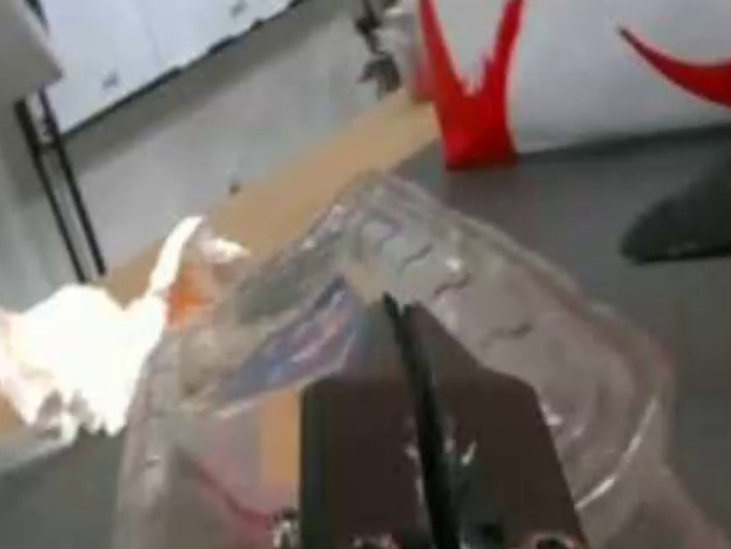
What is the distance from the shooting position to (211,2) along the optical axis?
9.765 feet

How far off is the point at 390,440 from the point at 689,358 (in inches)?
5.46

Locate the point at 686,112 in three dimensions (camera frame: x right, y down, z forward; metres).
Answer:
(0.129, -0.048, 0.341)

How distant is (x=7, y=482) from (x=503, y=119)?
0.27 meters

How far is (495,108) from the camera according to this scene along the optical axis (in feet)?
1.37

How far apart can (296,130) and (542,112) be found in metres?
3.08

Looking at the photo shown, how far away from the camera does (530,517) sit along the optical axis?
0.336 feet

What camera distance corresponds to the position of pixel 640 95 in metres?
0.35

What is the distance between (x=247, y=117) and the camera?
329.9 centimetres

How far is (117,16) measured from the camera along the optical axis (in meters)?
2.78

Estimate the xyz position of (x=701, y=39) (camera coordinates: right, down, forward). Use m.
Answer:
(0.125, -0.065, 0.317)

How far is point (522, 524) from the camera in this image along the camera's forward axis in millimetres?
101

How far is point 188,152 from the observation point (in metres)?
3.15

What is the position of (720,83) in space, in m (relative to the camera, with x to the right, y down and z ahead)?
(0.134, -0.054, 0.323)

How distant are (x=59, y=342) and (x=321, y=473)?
290mm

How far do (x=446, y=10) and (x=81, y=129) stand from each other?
2515 millimetres

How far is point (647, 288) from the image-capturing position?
0.869 ft
